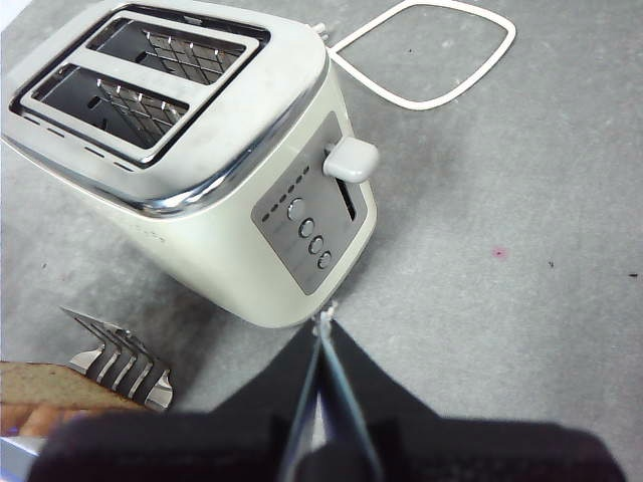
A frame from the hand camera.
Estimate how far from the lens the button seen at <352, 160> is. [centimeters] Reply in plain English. In camera coordinates, the button seen at <352, 160> has a depth of 26.2 cm.
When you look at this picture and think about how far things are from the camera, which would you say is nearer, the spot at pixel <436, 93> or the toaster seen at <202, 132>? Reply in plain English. Between the spot at pixel <436, 93> and the toaster seen at <202, 132>, the one that comes first in depth is the toaster seen at <202, 132>.
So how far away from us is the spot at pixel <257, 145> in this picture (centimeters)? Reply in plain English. From the lens, the spot at pixel <257, 145> is about 23.2 cm away.
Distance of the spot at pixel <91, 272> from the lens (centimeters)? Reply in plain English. Relative to the camera, the spot at pixel <91, 272> sits at a depth of 45.6 cm.
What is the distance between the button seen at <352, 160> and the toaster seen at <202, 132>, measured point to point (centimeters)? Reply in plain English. Going straight from the button seen at <352, 160> to the toaster seen at <202, 132> covers 8.4 cm.
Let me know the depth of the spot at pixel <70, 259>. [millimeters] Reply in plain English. The spot at pixel <70, 259> lies at roughly 474 mm from the camera.
